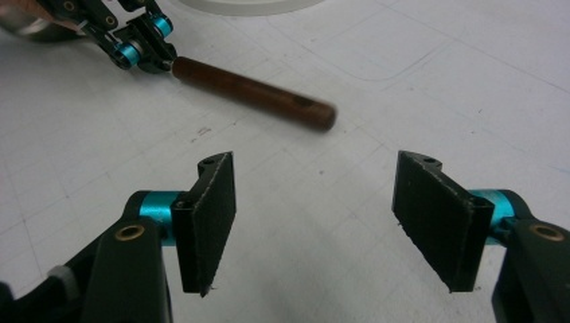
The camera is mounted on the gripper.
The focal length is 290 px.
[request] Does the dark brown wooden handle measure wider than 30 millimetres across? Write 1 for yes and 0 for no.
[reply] 0
